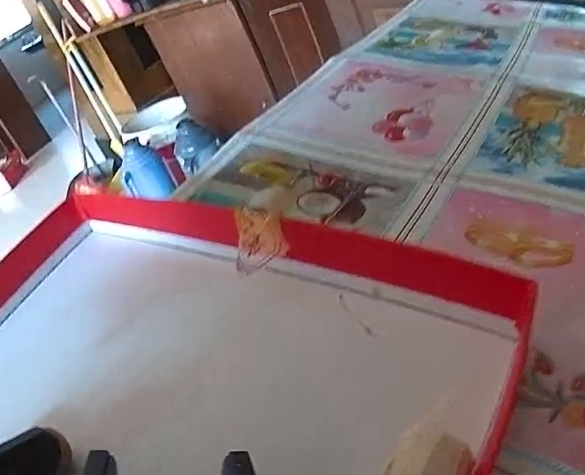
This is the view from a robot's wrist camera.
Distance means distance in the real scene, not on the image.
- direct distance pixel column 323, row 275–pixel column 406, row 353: 52 mm
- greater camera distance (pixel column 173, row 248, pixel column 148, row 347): pixel column 173, row 248
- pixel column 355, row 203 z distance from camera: 267 mm
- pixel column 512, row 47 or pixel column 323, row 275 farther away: pixel column 512, row 47
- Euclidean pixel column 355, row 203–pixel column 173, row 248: 100 mm
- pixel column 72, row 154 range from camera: 2844 mm
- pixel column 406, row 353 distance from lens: 177 mm
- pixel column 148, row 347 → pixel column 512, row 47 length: 394 mm
